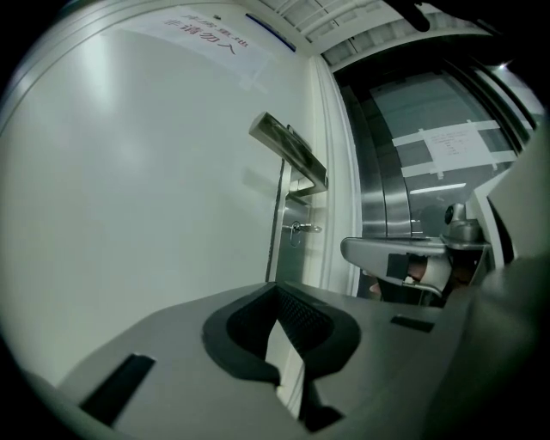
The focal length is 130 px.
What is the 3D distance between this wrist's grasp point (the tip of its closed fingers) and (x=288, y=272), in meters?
0.074

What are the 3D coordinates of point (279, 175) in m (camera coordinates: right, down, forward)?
(0.006, -0.068, 0.195)

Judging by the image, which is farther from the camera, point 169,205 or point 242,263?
point 242,263

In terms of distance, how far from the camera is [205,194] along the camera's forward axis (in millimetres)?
122

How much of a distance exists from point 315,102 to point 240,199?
0.410 m

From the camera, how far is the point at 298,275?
0.193 meters

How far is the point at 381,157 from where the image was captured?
47.7 cm

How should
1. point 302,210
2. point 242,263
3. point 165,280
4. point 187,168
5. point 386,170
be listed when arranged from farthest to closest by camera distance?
point 386,170
point 302,210
point 242,263
point 187,168
point 165,280

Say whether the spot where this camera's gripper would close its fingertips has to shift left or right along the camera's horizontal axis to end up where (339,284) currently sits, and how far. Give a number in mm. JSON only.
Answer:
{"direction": "right", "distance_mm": 113}

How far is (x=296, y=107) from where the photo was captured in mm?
250

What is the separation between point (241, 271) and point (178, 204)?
3.86 inches

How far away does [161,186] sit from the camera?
9.4 cm

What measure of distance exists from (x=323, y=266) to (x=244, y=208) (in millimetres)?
160

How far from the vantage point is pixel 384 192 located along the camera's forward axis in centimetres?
43.7

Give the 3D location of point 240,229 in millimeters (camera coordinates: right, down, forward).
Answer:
(-42, 11, 146)

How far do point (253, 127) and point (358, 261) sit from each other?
0.152 m

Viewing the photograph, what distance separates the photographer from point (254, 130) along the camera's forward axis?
0.097 meters

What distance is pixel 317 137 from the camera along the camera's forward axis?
272 millimetres

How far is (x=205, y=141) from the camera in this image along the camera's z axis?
12.2 centimetres

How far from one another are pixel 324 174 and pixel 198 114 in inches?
6.70

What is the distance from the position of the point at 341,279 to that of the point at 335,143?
1.021 ft

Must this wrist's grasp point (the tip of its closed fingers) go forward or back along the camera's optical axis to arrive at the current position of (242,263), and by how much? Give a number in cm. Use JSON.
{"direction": "forward", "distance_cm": 3.5}

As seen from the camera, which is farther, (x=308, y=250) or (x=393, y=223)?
(x=393, y=223)

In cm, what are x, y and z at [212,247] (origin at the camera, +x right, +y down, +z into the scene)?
(-6.5, 2.9, 12.4)

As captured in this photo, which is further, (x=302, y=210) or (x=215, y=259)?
(x=302, y=210)

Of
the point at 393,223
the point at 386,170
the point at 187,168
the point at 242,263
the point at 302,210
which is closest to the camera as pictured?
the point at 187,168

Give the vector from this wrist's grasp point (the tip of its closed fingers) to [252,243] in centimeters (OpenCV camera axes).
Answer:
(-3.7, -2.4, 4.5)
